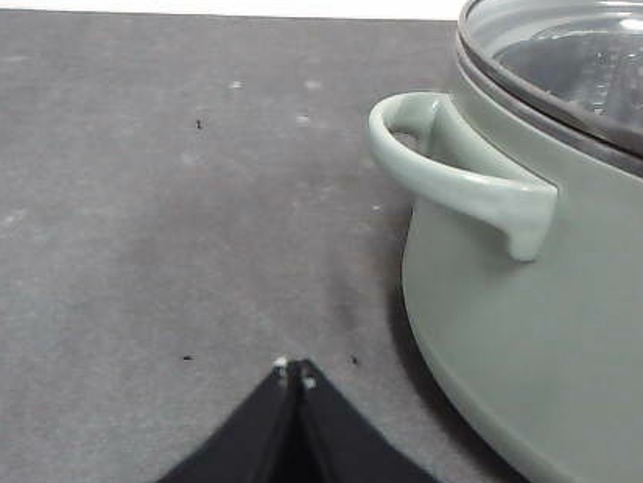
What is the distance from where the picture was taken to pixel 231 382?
295mm

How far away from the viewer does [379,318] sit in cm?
33.8

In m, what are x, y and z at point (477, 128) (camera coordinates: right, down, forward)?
(0.049, -0.036, 0.224)

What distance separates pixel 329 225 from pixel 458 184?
211 millimetres

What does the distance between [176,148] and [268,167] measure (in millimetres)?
66

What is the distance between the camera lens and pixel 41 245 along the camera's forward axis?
368 millimetres

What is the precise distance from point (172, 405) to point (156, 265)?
0.322 ft

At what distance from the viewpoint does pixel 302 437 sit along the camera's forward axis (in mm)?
108

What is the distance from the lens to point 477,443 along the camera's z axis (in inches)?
10.94

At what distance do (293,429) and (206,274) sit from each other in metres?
0.253

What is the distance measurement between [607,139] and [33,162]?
366 mm

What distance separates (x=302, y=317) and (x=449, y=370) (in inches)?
3.75

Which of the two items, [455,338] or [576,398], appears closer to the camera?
[576,398]

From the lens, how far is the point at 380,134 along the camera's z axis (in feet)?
0.709

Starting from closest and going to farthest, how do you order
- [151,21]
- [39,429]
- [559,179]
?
1. [559,179]
2. [39,429]
3. [151,21]

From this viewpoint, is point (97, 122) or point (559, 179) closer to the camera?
point (559, 179)

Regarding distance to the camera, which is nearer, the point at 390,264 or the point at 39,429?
the point at 39,429

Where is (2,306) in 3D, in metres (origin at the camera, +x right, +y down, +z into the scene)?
(-0.149, 0.030, 0.326)

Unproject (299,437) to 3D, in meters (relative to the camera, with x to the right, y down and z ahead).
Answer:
(-0.003, 0.031, 0.111)

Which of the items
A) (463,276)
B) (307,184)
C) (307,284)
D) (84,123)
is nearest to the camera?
(463,276)

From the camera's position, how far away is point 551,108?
7.73 inches

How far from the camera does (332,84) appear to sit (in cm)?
59.1

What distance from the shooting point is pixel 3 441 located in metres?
0.261
